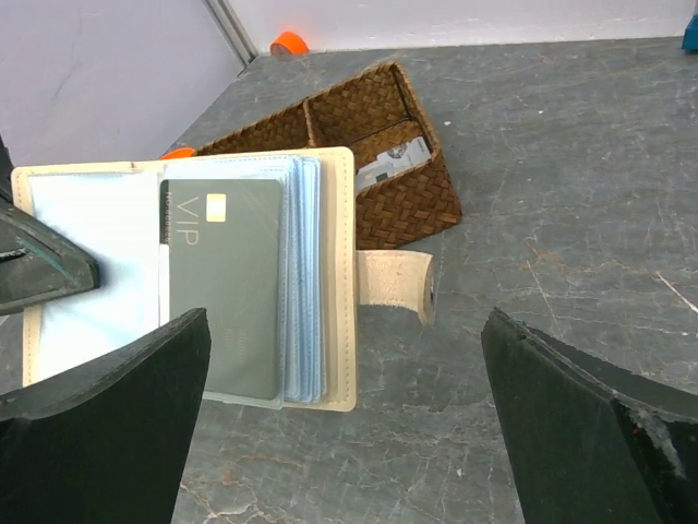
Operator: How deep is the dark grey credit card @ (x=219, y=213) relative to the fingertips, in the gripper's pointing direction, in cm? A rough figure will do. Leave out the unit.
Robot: 5
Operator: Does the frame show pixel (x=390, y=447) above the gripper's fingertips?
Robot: no
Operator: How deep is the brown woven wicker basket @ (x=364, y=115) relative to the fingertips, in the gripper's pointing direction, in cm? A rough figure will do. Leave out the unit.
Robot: 39
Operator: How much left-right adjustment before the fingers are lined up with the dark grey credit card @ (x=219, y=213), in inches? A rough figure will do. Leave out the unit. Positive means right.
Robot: -2
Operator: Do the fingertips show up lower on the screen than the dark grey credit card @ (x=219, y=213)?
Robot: yes
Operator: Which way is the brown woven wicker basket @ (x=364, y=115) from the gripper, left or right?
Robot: right
